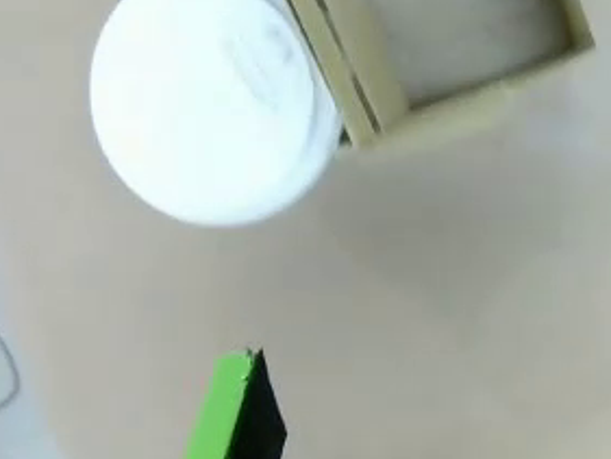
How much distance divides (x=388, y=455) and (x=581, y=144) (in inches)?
8.52

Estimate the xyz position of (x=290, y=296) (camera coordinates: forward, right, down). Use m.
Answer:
(0.457, -0.009, 0.039)

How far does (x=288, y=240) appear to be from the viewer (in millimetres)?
450

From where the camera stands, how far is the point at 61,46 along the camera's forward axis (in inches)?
18.08

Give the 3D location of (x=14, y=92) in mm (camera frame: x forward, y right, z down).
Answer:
(472, -186, -82)

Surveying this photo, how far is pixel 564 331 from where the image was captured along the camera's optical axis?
1.396ft

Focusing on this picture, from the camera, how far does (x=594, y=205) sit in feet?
1.341

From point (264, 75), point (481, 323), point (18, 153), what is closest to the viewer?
point (264, 75)

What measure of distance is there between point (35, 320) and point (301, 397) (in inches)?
7.11

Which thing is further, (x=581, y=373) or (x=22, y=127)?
(x=22, y=127)

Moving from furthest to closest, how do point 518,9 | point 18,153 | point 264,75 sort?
1. point 18,153
2. point 518,9
3. point 264,75

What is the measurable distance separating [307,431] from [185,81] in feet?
0.902

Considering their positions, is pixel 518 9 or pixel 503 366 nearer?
pixel 518 9

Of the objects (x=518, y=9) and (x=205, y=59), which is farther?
(x=518, y=9)

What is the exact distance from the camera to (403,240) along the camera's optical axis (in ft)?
1.430

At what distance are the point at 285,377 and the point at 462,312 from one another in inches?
4.42

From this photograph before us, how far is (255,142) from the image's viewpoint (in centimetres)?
25.9

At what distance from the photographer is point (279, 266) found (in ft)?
1.490

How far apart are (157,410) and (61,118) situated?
7.42 inches

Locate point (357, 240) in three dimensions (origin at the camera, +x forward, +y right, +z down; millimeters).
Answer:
(441, 29, 6)

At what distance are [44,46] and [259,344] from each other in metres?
0.222

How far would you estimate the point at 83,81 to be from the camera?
1.509 feet

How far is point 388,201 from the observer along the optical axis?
43.4cm
